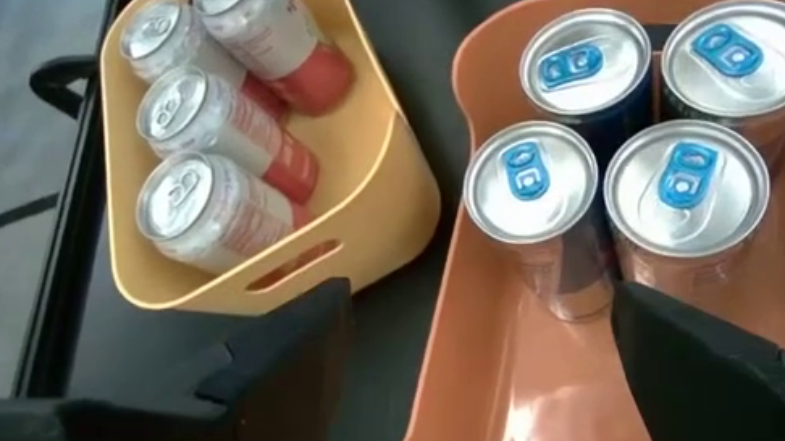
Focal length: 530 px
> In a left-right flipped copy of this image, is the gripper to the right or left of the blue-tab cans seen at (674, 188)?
right
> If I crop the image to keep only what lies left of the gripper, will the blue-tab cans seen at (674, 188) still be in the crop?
no
